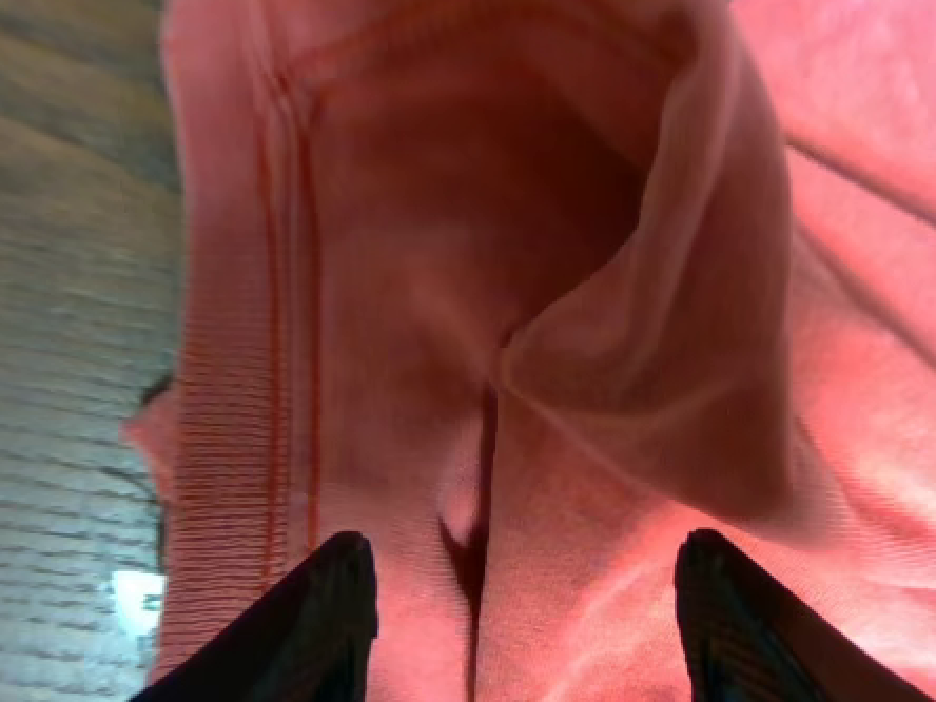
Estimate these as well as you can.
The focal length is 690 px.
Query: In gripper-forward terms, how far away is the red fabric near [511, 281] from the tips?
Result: 0.056 metres
